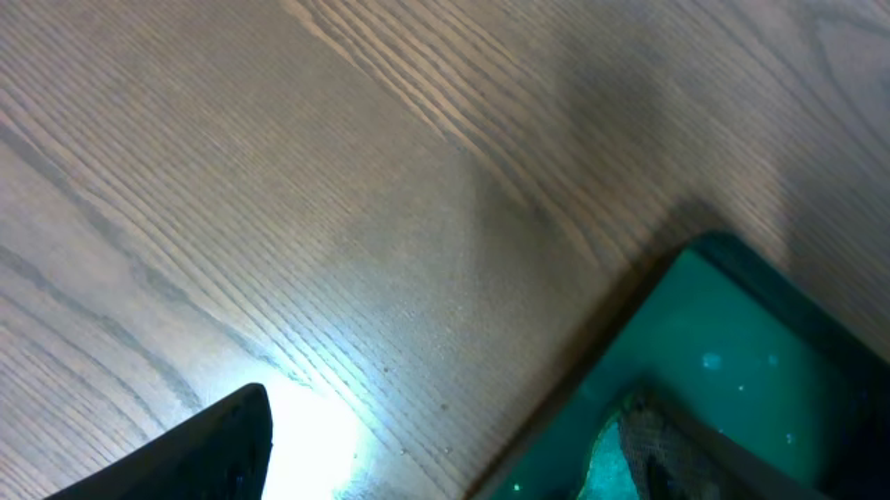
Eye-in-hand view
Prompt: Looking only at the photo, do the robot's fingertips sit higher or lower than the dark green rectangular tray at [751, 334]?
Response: lower

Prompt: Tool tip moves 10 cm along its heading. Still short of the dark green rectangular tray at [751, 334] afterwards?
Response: yes

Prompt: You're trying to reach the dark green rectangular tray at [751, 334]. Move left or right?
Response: right

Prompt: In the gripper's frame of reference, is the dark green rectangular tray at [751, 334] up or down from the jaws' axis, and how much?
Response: down by 11.3 cm

